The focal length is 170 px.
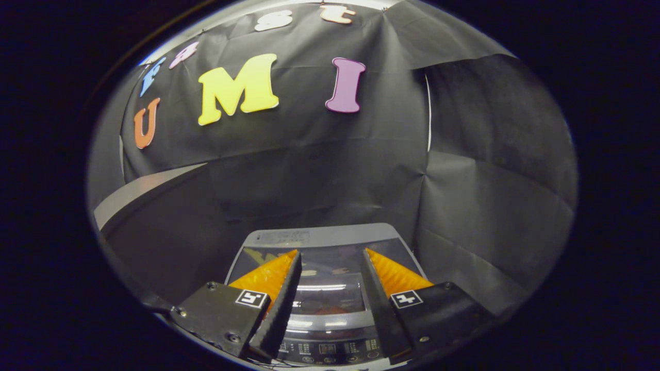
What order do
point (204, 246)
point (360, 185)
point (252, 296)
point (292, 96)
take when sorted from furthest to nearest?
point (360, 185) → point (292, 96) → point (204, 246) → point (252, 296)

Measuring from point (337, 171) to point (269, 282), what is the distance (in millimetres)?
654

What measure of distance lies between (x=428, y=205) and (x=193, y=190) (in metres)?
0.77

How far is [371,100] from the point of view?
0.60 meters

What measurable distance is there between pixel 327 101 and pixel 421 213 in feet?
2.19

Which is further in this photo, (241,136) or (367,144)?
(367,144)

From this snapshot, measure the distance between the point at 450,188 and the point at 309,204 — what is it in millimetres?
607

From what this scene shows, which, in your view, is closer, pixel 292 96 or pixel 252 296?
pixel 252 296

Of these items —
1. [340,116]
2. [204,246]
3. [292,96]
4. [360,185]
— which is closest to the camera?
[204,246]

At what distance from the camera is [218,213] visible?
32.4 cm

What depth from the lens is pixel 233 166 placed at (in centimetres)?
60.3

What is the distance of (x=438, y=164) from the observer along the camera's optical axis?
0.55 m

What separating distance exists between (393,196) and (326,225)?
1.201ft

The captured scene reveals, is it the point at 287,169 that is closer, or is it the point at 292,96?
the point at 292,96

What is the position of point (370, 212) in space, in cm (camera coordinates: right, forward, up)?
(17.8, 79.7, -13.7)

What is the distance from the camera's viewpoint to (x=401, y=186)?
679mm

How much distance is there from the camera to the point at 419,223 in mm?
667

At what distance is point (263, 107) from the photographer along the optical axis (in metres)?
0.52

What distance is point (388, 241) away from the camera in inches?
11.46

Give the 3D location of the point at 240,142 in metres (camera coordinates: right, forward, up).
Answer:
(-0.379, 0.568, 0.209)

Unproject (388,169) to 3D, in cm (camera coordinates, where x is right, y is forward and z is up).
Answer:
(23.1, 69.3, 9.0)

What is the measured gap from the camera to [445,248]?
20.72 inches

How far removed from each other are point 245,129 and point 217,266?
55.7cm
